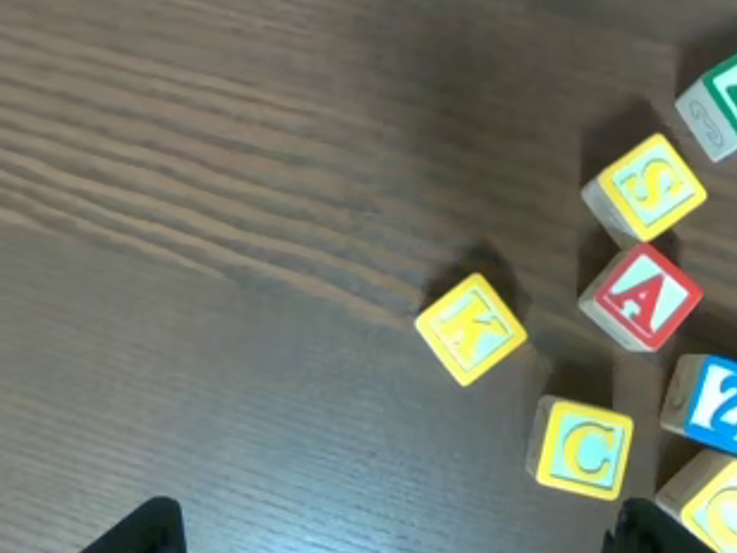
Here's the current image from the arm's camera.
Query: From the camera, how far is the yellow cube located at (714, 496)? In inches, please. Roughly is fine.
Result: Roughly 11 in from the viewpoint.
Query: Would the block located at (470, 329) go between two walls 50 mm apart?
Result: Yes.
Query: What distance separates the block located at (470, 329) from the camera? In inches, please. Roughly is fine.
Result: Looks like 11 in.
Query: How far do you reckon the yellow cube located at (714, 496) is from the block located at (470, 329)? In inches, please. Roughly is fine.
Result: Just about 4 in.
